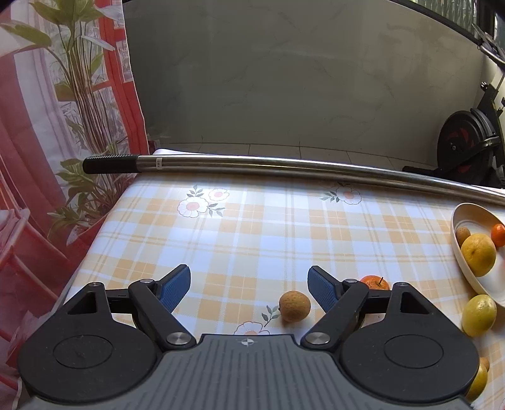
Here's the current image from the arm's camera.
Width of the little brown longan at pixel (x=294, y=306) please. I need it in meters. About 0.027 meters.
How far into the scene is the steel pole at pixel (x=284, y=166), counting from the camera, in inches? About 12.9 inches.
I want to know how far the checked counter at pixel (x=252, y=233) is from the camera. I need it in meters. About 0.263 meters.
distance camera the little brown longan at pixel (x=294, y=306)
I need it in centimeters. About 17.9 centimeters.
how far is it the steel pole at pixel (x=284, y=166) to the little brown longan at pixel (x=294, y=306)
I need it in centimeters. About 20.6 centimeters.
